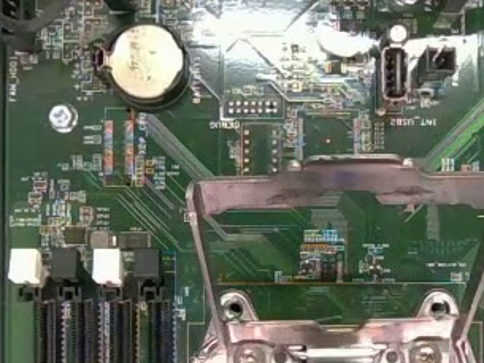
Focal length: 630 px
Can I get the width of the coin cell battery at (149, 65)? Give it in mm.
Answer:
About 22 mm, judging by the image.
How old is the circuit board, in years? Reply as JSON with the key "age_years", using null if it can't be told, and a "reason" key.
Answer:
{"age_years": null, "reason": "The board's age can't be told from the photo."}
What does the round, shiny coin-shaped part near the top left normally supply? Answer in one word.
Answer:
Power
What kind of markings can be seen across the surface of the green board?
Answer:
The green board has thin lighter lines running across it, along with small white printed lettering.
